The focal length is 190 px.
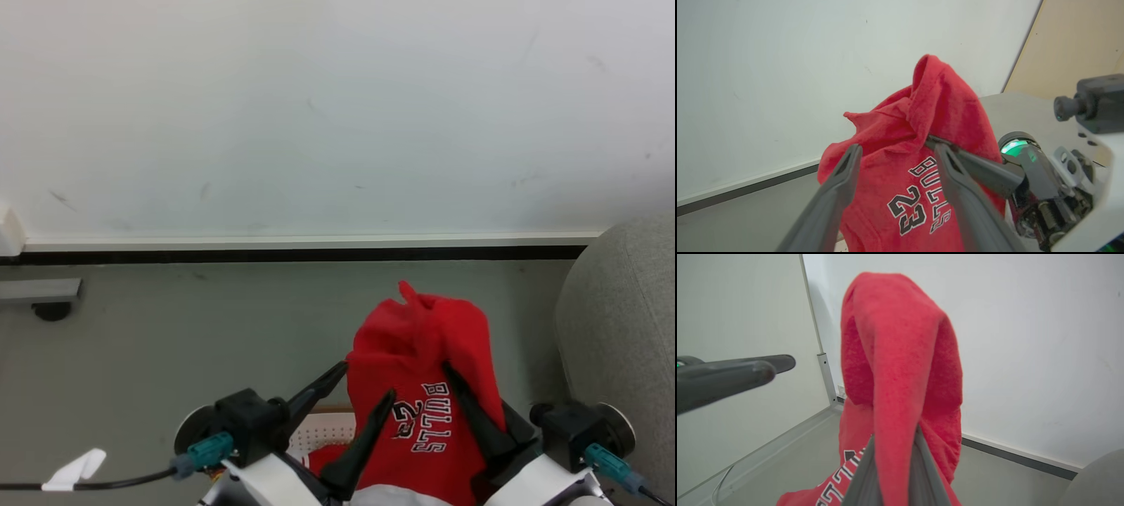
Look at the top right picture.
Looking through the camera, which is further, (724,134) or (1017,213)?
(724,134)

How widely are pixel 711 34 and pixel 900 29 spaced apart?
1.940 feet

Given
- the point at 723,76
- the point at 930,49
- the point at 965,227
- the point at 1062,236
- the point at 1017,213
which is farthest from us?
the point at 930,49

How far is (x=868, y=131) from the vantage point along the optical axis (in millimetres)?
140

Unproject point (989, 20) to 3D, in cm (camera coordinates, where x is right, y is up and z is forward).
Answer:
(52.2, 62.0, 111.0)

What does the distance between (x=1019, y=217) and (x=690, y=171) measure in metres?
0.80

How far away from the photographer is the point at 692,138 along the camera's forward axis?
466mm

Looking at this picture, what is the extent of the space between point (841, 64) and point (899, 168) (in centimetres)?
61.2

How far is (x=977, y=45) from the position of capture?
1154mm

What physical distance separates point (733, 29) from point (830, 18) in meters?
0.26

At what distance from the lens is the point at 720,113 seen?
1.601ft

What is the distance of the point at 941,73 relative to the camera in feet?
0.43

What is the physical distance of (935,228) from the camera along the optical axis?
0.492ft

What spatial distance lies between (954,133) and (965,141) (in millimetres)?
12

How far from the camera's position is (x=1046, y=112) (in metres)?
0.87

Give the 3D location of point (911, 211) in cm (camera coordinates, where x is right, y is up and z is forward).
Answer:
(0.9, -6.7, 14.2)

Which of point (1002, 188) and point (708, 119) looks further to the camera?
point (708, 119)

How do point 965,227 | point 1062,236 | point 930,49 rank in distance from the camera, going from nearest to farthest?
1. point 965,227
2. point 1062,236
3. point 930,49

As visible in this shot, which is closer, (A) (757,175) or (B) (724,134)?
(B) (724,134)

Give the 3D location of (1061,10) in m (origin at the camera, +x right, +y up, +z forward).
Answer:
(0.975, 0.694, 1.116)

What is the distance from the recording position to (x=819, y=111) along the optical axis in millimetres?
682

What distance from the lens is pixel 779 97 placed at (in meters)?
0.57

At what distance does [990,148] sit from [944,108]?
50mm
